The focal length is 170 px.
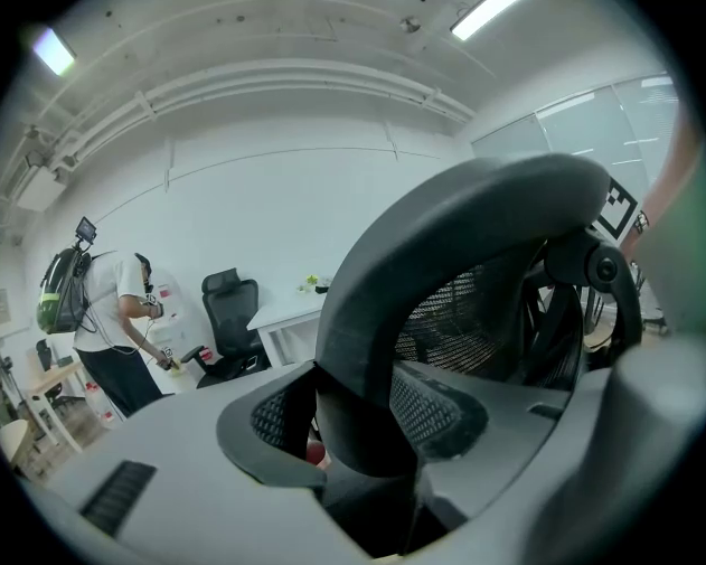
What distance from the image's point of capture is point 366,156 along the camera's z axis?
67.70 inches

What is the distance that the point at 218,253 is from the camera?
4.261 ft

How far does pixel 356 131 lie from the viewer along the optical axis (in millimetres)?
1666

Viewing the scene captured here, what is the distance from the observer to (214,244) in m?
1.28

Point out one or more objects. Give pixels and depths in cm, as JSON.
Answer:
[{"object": "white desk", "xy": [290, 314], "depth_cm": 99.5}]

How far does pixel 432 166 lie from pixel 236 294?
9.496 ft

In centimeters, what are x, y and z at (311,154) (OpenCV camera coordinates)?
(-43.4, -133.5, 151.6)

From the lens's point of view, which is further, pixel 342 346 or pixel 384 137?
pixel 384 137

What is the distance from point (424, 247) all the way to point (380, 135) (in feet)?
8.37

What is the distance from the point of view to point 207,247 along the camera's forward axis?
125.9cm

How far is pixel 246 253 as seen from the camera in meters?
1.39

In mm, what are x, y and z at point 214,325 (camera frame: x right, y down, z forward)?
(-1199, 371, 1223)

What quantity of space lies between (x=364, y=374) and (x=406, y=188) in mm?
2302

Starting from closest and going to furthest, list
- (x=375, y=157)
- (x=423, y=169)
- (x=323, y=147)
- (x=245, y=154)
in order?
(x=245, y=154) < (x=323, y=147) < (x=375, y=157) < (x=423, y=169)

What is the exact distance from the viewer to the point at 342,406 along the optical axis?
9.5 cm

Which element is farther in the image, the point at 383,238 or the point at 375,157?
the point at 375,157

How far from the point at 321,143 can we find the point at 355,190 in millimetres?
663

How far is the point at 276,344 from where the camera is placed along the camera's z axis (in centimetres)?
151.1
